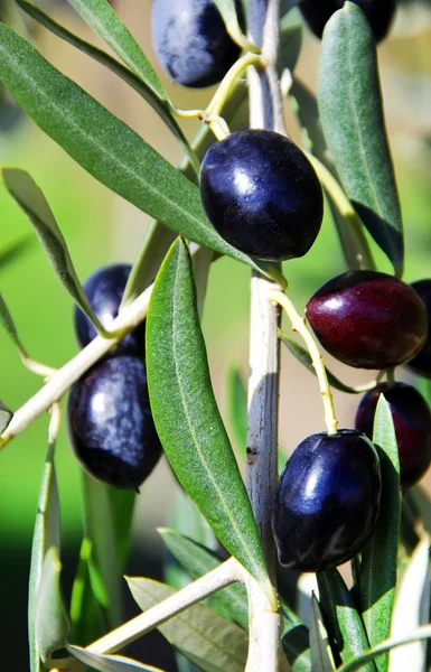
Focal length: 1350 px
> Please estimate how far the narrow green leaf at <194, 413> lies from the olive fruit at <326, 501>. Give it in cm.
2.4 cm
> At what distance from the camera does the narrow green leaf at <194, 413> appear, in cm?
20.5 cm
> How much distance separates the camera from the olive fruit at <326, 501>, in cm?
20.0 cm
> the camera and point <281, 214> less than 50 cm apart? Write 1 for yes and 0 for no.
1
> What distance separates point <263, 305> from point <184, 222>, in cm?
1.9 cm
> How far apart, point to point, are point <281, 214> and point <261, 113>, in cm?
3.0 cm
> Estimate how far from the lens point <184, 222> is. Give it in cm.
22.1 cm
> What's the range from the camera to point <261, 113>, in cm?
22.5 cm
